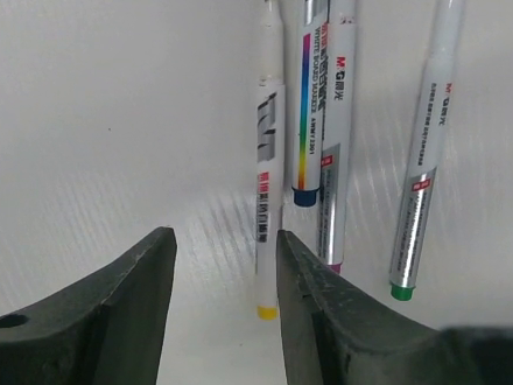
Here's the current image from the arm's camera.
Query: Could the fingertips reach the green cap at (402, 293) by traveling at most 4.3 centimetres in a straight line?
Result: nope
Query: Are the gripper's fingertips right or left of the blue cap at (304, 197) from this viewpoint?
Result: left
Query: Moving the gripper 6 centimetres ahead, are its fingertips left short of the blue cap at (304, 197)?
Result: nope
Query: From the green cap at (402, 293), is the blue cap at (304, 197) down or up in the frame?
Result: up
